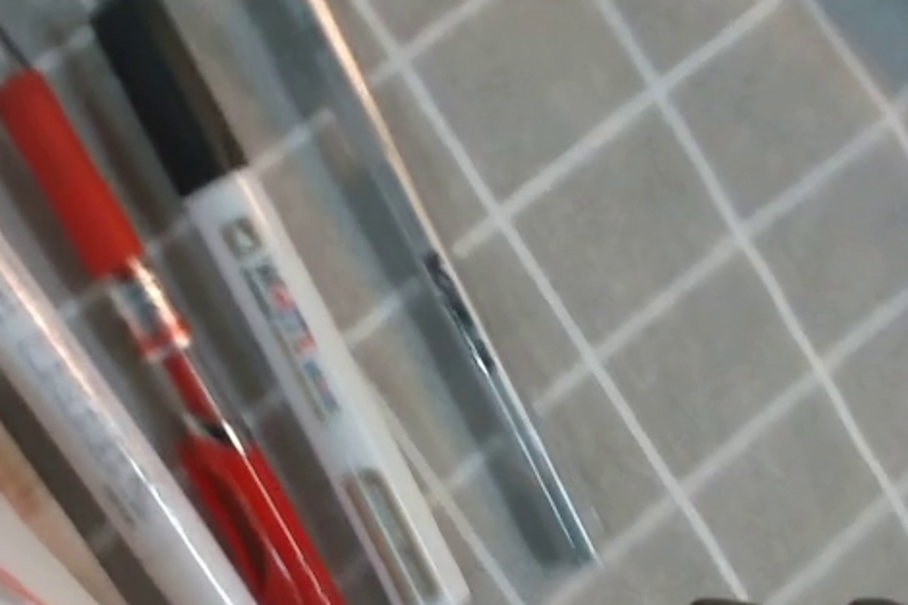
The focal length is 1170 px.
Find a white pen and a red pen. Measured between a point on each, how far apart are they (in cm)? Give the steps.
White pen: pixel (55, 399), depth ≈ 22.4 cm
Red pen: pixel (250, 509), depth ≈ 24.0 cm
Difference in the image plane ≈ 4.2 cm
Depth difference = 24.0 − 22.4 = 1.6 cm
Straight-line distance = √(difference in the image plane² + depth difference²) = √(4.2² + 1.6²) = 4.5 cm
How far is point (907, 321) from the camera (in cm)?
29.3
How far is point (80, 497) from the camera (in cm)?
23.9
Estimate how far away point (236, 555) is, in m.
0.245
